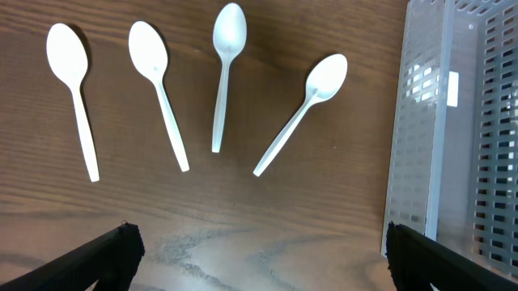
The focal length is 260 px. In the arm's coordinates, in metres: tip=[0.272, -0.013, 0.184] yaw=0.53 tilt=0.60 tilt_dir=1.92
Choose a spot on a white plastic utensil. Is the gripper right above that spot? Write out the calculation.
White plastic utensil: pixel (65, 48)
Going straight down, the gripper lands at: (238, 200)
Offset right in the image ≈ -0.188 m
Offset up in the image ≈ 0.160 m
Image right, in the arm's axes = (cos(yaw), sin(yaw)) = (cos(0.53), sin(0.53)) = (0.863, 0.506)
Image up, in the arm's axes = (-sin(yaw), cos(yaw)) = (-0.506, 0.863)
Move = offset right × image right + offset up × image up = -0.188 × (0.863, 0.506) + 0.160 × (-0.506, 0.863) = (-0.243, 0.043) m
Goal = tip + move = (0.272, -0.013) + (-0.243, 0.043) = (0.029, 0.030) m
Length of the move = √((-0.243)² + 0.043²) = 0.247 m
Lined up (within 0.02 m)? 0.247 ≥ 0.02, so no
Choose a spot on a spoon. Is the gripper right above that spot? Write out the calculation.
Spoon: pixel (326, 77)
Going straight down, the gripper lands at: (238, 200)
Offset right in the image ≈ 0.098 m
Offset up in the image ≈ 0.141 m
Image right, in the arm's axes = (cos(yaw), sin(yaw)) = (cos(0.53), sin(0.53)) = (0.863, 0.506)
Image up, in the arm's axes = (-sin(yaw), cos(yaw)) = (-0.506, 0.863)
Move = offset right × image right + offset up × image up = 0.098 × (0.863, 0.506) + 0.141 × (-0.506, 0.863) = (0.013, 0.171) m
Goal = tip + move = (0.272, -0.013) + (0.013, 0.171) = (0.285, 0.158) m
Length of the move = √(0.013² + 0.171²) = 0.171 m
Lined up (within 0.02 m)? 0.171 ≥ 0.02, so no
